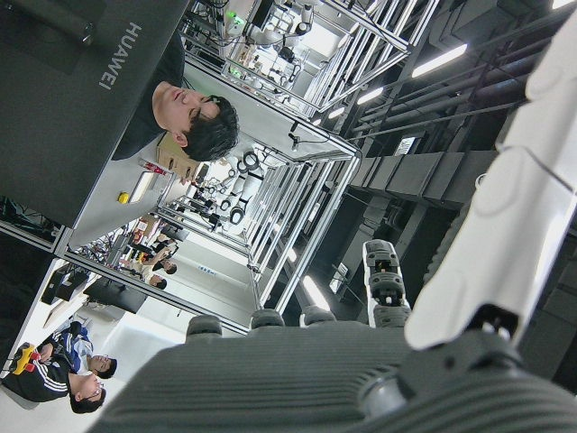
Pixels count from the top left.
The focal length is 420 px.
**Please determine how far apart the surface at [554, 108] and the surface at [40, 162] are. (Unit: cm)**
69.2 cm

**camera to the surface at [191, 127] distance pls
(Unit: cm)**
132.4 cm

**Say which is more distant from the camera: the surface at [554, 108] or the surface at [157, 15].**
The surface at [157, 15]

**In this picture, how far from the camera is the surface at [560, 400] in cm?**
6.7 cm

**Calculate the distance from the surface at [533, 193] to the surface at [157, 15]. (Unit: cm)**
66.7 cm

